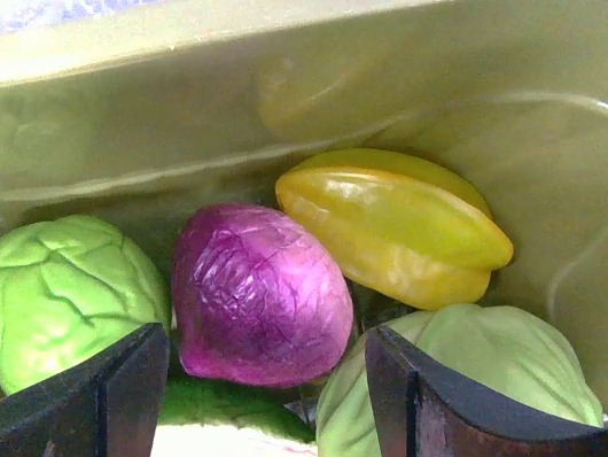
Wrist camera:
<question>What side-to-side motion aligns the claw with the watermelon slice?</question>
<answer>0.014 m left</answer>
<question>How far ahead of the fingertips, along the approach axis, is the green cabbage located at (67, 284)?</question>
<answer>0.016 m</answer>
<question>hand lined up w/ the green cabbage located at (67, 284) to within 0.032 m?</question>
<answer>no</answer>
